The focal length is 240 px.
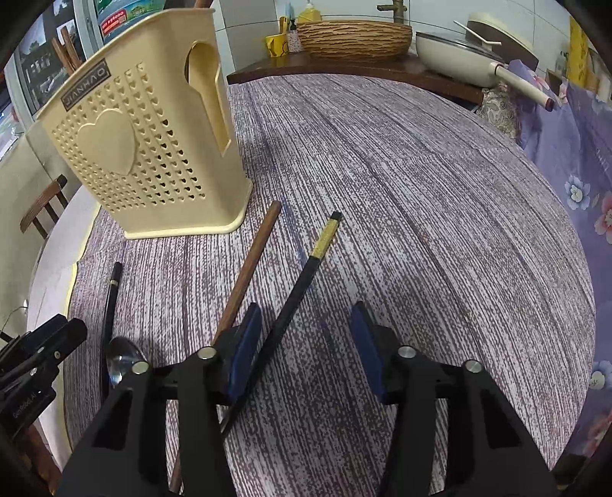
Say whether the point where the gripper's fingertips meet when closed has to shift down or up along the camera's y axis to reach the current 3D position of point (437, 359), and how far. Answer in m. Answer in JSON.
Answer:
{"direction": "down", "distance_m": 0.025}

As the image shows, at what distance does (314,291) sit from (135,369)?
0.10 m

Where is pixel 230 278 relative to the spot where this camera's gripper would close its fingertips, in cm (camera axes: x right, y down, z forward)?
(-5.0, -1.6, 1.8)

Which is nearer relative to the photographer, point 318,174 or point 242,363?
point 242,363

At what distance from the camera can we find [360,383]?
10.3cm

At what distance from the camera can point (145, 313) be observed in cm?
13.5

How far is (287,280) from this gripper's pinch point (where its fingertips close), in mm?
25

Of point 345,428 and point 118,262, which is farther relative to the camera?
point 118,262

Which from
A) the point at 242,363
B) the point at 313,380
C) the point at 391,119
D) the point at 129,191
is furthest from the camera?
the point at 391,119

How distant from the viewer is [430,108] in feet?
0.94

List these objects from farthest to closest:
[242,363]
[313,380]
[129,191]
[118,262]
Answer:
[118,262] → [129,191] → [313,380] → [242,363]

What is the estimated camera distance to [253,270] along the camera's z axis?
147 mm

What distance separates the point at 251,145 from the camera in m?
0.24

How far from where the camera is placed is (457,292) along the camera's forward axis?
12.4cm

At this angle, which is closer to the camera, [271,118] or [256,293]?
[256,293]

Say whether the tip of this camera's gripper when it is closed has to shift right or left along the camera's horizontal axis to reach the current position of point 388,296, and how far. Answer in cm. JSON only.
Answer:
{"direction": "right", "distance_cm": 4.7}

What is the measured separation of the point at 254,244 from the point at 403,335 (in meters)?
0.11

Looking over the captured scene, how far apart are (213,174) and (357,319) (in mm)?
117

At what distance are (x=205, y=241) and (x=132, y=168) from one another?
3.09 inches

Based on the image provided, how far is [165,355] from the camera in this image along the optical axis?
11.8 cm

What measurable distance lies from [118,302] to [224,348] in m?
0.13

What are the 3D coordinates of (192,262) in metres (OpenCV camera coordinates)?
(-0.082, 0.011, 0.158)

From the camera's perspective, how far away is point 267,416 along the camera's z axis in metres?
0.10

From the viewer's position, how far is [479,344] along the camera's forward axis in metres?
0.10

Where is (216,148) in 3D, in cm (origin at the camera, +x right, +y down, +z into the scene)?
(-5.4, -6.1, 12.7)

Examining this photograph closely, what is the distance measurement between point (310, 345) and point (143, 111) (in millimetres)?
154

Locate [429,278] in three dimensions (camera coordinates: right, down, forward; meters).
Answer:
(0.077, 0.019, 0.132)
